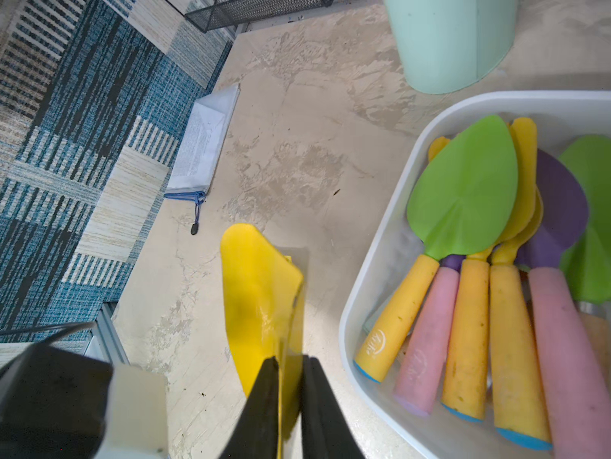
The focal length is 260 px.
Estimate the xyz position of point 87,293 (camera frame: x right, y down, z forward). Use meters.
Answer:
(-0.537, 0.146, 0.596)

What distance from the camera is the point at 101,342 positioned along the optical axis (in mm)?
583

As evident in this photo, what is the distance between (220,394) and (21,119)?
0.57 m

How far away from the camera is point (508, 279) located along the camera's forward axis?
0.639ft

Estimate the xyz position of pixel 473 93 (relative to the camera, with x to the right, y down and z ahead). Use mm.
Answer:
(176, -134, 285)

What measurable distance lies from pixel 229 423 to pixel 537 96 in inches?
17.69

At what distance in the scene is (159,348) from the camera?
18.14 inches

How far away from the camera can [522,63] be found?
0.880ft

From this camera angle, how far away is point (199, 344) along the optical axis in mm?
407

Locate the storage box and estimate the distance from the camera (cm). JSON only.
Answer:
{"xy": [370, 277], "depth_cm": 23.4}

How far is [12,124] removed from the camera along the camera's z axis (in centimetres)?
42.1

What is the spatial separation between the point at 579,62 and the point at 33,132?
778 millimetres

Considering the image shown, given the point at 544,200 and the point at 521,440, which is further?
the point at 544,200

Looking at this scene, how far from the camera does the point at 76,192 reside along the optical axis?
51.9 centimetres

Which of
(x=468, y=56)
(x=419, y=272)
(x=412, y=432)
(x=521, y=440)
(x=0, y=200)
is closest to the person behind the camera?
(x=521, y=440)

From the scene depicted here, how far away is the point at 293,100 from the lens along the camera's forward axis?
0.43m

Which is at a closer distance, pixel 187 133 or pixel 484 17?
pixel 484 17

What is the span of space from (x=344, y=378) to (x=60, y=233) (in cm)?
63.8
